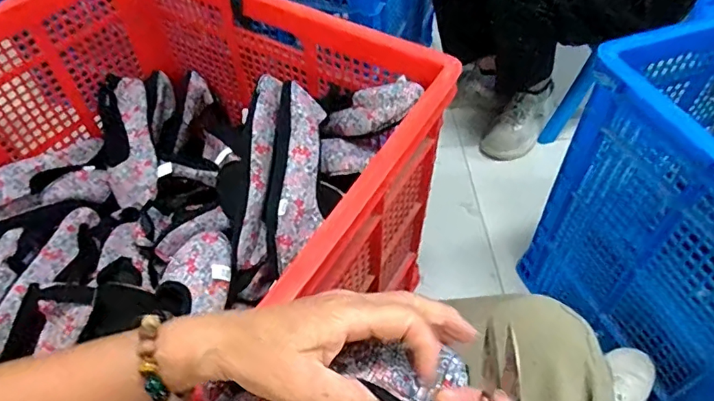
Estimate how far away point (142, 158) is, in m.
0.88
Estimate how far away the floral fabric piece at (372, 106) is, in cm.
66.1
